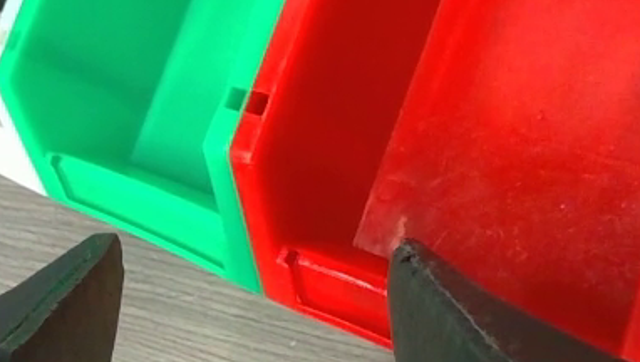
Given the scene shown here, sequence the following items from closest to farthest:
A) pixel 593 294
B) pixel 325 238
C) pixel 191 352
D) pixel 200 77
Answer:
pixel 593 294 < pixel 325 238 < pixel 191 352 < pixel 200 77

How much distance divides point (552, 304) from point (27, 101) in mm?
205

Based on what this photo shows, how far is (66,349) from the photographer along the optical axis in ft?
0.351

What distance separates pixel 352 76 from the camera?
0.786 ft

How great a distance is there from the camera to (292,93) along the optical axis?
213 mm

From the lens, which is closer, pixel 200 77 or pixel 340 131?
pixel 340 131

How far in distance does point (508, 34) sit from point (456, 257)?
0.268 feet

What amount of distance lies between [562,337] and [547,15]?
18.7 centimetres

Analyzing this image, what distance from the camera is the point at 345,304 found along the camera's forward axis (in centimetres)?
22.8

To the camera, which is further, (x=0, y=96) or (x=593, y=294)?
(x=0, y=96)

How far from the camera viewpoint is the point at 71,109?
0.295 metres

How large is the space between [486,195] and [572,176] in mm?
28

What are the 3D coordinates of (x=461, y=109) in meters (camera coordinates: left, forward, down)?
(-0.050, 0.264, -0.026)

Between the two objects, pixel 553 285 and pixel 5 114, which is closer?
pixel 553 285

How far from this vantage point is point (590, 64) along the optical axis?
0.815 feet

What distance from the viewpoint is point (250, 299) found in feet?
0.948

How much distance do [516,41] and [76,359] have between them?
0.654 ft

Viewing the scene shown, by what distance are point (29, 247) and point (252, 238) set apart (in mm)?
175

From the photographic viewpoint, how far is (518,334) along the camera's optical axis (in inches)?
3.74

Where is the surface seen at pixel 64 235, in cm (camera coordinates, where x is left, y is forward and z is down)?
(12.5, 34.5, 2.7)

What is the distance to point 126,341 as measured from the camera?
0.313 m

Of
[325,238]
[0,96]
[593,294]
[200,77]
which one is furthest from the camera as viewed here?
[200,77]

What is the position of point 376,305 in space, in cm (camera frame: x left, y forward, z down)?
(-1.6, 22.0, 3.7)
